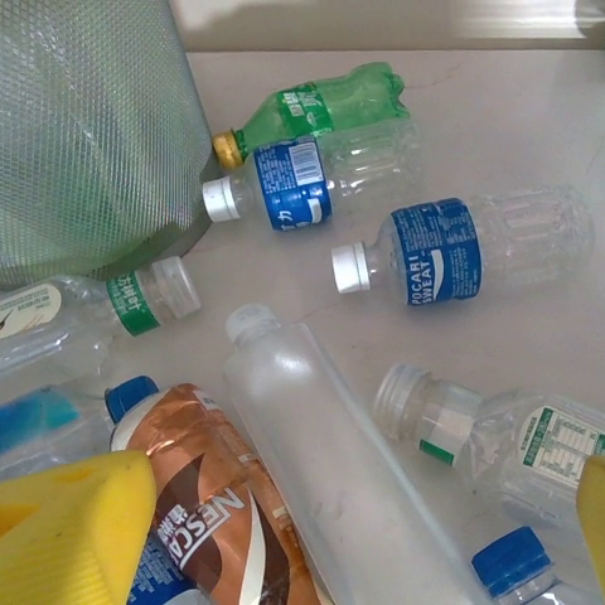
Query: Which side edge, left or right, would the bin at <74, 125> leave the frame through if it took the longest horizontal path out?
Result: right
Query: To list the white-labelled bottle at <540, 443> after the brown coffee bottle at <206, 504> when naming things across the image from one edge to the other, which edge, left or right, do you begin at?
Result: left
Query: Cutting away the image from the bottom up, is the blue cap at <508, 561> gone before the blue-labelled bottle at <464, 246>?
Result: yes
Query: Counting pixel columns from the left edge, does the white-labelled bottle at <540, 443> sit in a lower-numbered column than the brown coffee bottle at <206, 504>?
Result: no
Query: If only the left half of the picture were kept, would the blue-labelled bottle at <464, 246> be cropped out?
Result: yes
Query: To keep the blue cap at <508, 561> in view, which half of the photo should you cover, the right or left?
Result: left
